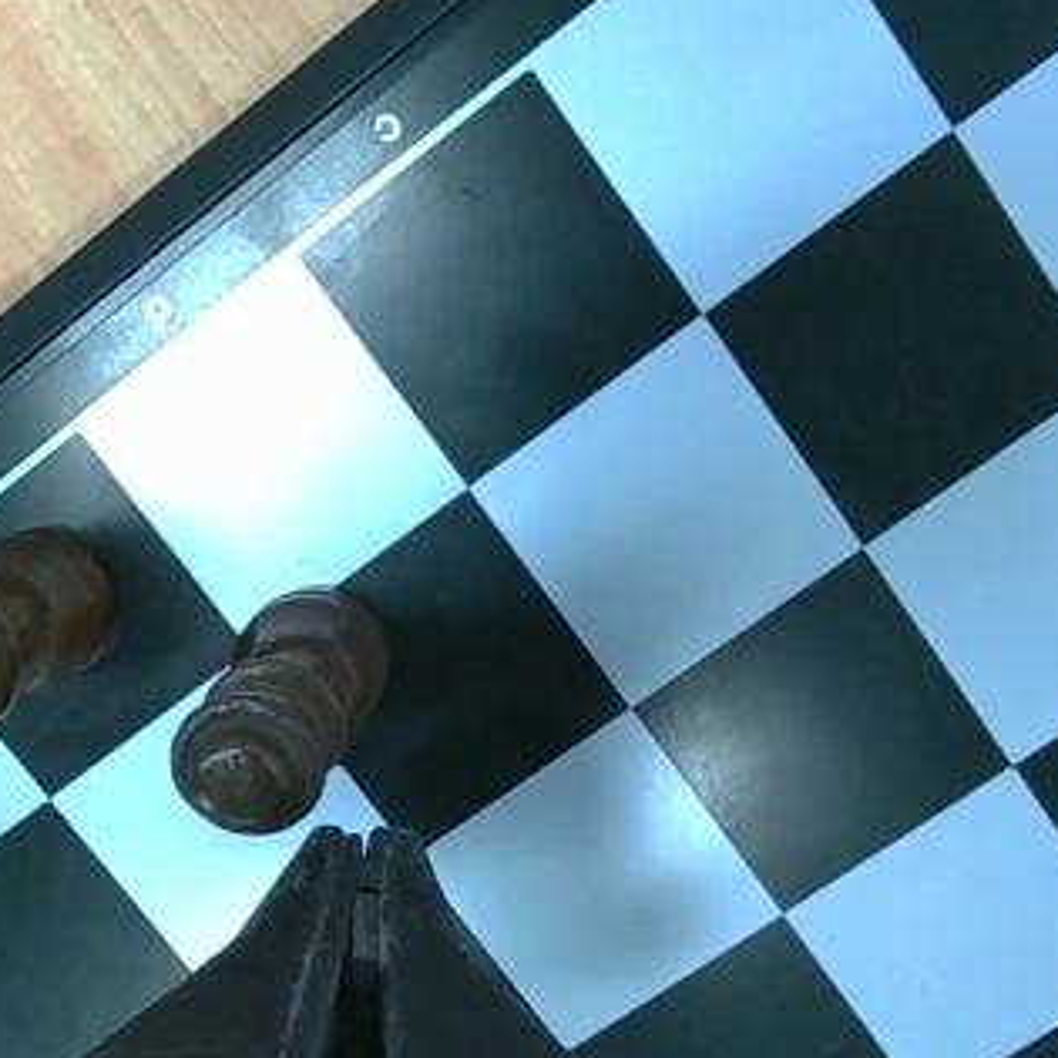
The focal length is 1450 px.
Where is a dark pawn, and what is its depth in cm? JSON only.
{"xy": [263, 737], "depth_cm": 12.7}
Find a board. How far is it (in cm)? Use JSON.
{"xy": [878, 310], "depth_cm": 15.5}
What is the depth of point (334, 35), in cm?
16.7
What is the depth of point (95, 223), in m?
0.174
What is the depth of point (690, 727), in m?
0.167
